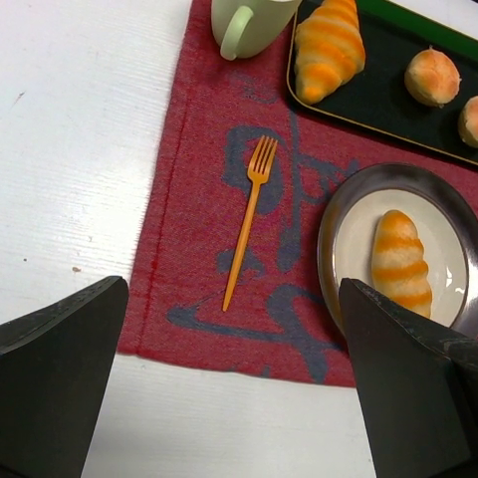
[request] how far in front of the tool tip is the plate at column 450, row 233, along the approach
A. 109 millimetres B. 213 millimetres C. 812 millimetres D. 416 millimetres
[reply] B
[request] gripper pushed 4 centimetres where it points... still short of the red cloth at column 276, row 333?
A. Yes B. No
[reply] A
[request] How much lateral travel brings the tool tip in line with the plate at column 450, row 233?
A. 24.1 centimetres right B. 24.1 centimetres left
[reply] A
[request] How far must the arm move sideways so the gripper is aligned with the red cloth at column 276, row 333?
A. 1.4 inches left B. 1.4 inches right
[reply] B
